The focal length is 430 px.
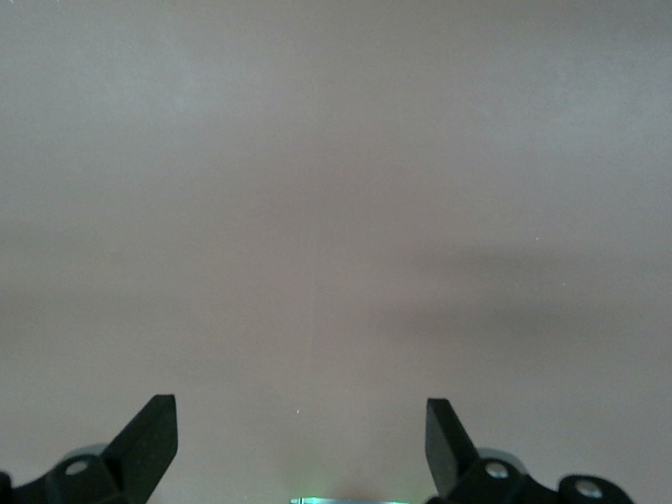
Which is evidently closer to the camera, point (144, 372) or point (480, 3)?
point (480, 3)

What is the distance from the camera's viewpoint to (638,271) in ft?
1.918

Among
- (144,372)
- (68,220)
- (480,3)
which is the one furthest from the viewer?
(144,372)

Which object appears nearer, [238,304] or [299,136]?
[299,136]

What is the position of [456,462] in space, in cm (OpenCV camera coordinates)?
(3.2, 5.7, 11.4)

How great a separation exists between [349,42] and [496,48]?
182 mm

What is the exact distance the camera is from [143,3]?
50.7 cm

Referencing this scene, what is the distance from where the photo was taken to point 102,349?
0.610m

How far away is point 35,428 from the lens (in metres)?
0.639

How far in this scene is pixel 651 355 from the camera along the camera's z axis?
61.2 cm

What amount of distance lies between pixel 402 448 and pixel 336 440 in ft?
0.334

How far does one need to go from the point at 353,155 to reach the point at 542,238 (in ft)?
0.921

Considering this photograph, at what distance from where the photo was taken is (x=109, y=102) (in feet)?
1.748

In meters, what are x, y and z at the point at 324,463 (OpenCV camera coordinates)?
(-0.018, 0.329, 0.656)

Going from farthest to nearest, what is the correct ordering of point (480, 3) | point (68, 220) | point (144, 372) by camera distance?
point (144, 372)
point (68, 220)
point (480, 3)

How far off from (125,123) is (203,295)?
0.811 ft

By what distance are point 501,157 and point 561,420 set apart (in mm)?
405

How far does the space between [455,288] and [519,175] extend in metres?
0.172

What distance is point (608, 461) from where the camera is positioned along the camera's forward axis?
2.138 ft

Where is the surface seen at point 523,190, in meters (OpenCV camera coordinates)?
(0.247, -0.081, 0.560)

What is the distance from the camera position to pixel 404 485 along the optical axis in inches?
26.15

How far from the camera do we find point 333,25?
20.22 inches

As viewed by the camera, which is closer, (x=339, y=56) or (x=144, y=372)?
(x=339, y=56)
